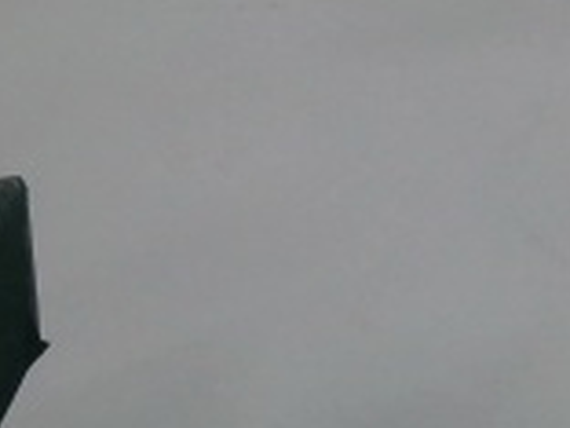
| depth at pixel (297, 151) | 29cm |
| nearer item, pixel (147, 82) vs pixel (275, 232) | pixel (275, 232) |
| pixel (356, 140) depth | 30cm |
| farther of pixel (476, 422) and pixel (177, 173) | pixel (177, 173) |
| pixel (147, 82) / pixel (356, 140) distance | 9cm |
